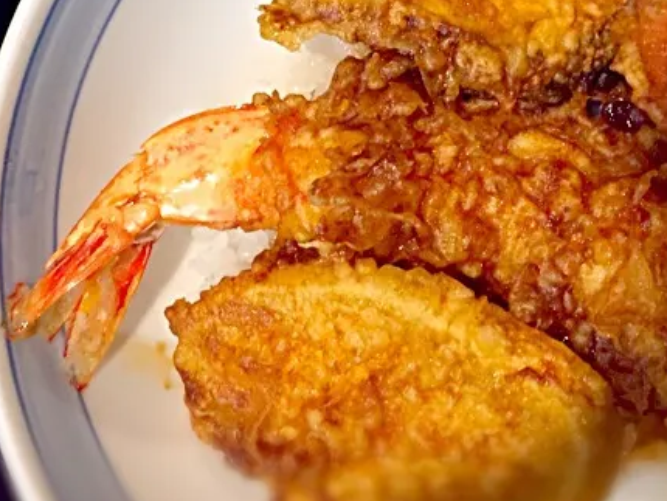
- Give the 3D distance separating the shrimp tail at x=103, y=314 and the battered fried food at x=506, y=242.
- About 6.5 cm
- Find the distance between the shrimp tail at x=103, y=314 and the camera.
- About 23.3 cm
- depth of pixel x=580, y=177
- About 22.0 cm
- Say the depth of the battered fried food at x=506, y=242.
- About 22.0 cm
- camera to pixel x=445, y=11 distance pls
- About 21.9 cm
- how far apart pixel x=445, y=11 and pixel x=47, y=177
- About 7.1 cm
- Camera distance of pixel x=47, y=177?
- About 23.7 cm
